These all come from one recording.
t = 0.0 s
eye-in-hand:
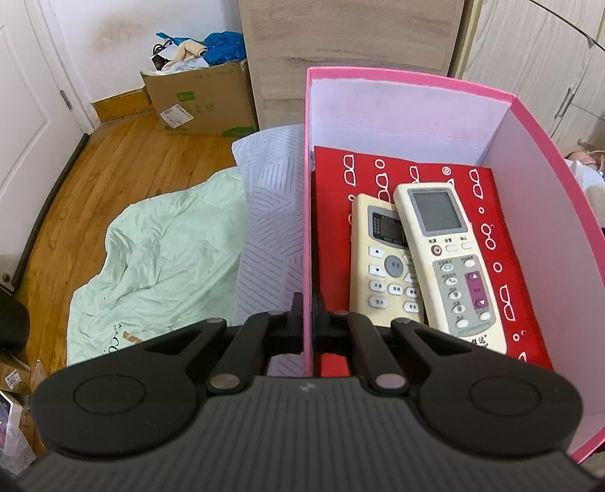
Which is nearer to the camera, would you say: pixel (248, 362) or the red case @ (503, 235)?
Pixel (248, 362)
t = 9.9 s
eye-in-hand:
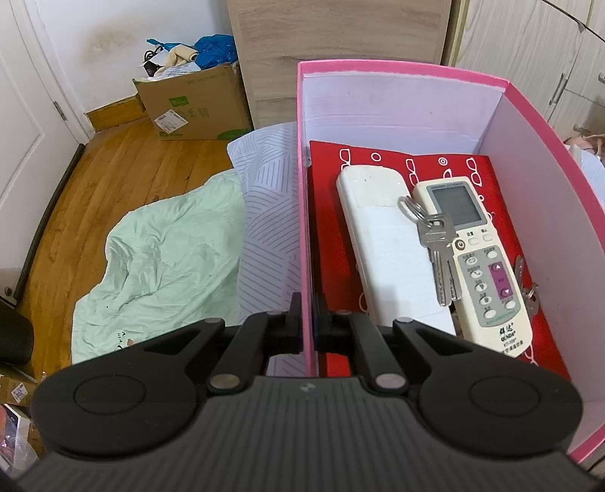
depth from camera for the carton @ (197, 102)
70.2 centimetres
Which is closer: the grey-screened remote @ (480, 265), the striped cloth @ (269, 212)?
The grey-screened remote
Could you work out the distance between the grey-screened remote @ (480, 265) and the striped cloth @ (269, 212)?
16.9 centimetres
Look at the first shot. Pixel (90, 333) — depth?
49.4 centimetres
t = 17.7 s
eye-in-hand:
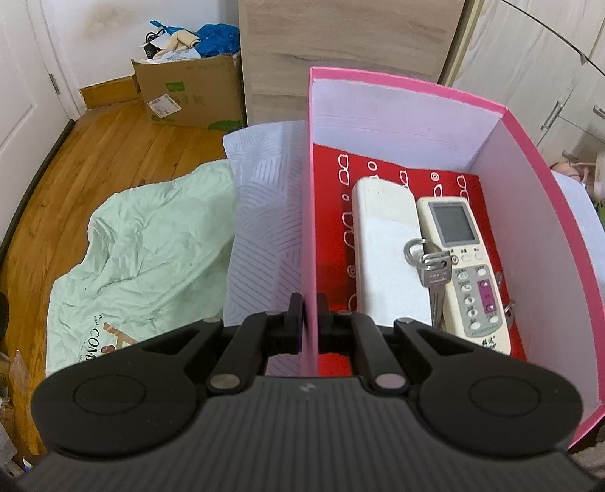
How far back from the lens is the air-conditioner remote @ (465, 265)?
18.4 centimetres
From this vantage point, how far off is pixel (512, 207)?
22.5 centimetres
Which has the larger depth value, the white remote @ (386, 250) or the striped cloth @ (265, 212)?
The striped cloth
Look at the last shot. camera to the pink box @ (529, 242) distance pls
20.0 centimetres
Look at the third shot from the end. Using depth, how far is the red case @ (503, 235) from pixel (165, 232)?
67.3 centimetres
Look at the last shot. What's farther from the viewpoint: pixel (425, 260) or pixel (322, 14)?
Pixel (322, 14)
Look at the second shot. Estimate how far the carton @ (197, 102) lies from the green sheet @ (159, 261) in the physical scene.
45.2 centimetres
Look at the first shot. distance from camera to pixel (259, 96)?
61.6 centimetres
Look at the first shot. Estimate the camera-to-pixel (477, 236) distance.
22.9 centimetres
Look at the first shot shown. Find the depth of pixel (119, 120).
99.2 centimetres
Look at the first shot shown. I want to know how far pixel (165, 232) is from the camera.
63.2 centimetres
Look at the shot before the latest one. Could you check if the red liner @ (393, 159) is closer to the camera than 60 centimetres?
Yes
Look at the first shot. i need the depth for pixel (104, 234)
67.3 centimetres
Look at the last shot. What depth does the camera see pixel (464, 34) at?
40.8 centimetres
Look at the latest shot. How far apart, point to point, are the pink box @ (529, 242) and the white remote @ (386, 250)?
15.5 centimetres
